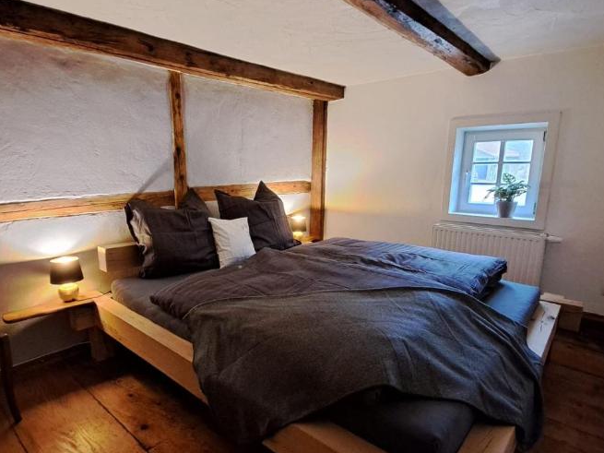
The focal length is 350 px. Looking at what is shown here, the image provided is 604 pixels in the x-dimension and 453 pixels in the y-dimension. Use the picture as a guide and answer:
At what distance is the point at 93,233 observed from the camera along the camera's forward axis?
2.25 m

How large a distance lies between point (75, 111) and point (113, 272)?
41.1 inches

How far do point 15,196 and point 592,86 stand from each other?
3.79 metres

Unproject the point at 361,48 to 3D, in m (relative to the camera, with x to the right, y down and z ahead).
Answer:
(0.40, -1.24, 2.49)

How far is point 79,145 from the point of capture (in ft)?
6.92

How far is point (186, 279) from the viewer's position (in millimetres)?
1928

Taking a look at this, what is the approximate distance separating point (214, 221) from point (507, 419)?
1.94 metres

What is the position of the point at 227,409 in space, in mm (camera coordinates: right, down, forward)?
(-278, 664, 1241)

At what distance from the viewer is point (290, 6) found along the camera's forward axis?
1.79 m

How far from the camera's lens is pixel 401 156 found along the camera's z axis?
3.46 metres

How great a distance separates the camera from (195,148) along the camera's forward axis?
275cm

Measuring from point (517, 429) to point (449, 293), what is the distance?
21.8 inches

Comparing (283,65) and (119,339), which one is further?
(283,65)

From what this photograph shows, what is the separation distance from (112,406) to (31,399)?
1.51ft

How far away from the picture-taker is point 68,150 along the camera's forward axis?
6.77 feet

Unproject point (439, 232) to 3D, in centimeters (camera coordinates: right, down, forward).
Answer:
(122, 5, 325)

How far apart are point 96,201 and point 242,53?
1.46m

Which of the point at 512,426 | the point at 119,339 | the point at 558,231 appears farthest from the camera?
the point at 558,231

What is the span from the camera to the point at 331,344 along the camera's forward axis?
122 cm

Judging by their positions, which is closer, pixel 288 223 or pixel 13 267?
pixel 13 267

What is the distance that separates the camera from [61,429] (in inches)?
61.2

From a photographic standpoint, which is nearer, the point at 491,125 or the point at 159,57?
the point at 159,57

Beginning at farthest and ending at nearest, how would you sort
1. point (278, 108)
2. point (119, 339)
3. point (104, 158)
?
point (278, 108) > point (104, 158) > point (119, 339)
